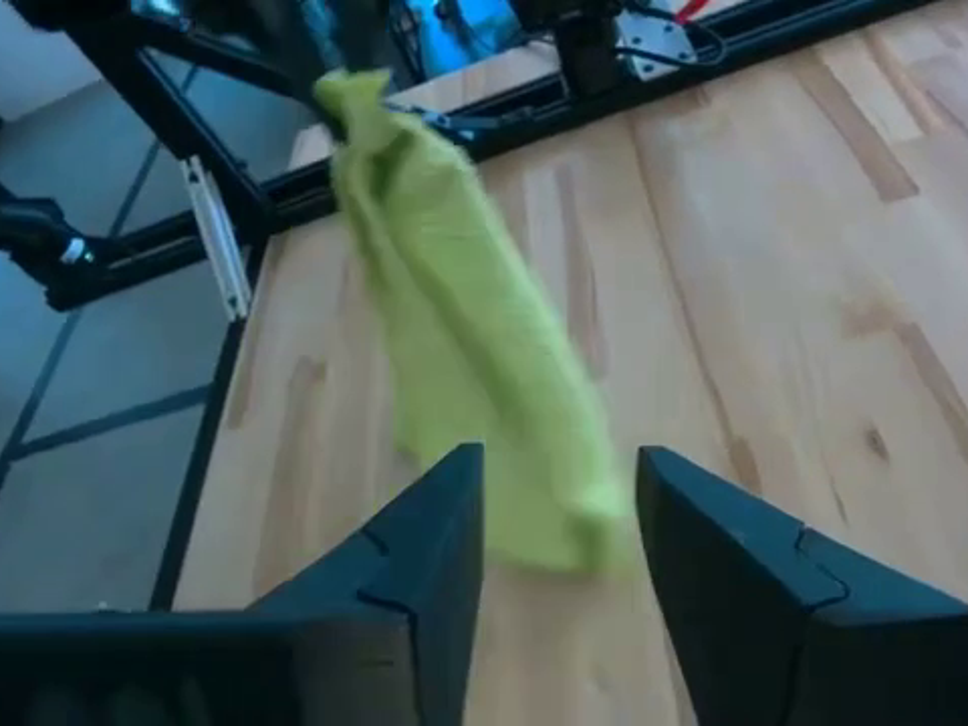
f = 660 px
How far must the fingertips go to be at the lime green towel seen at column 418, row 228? roughly 14.5 cm
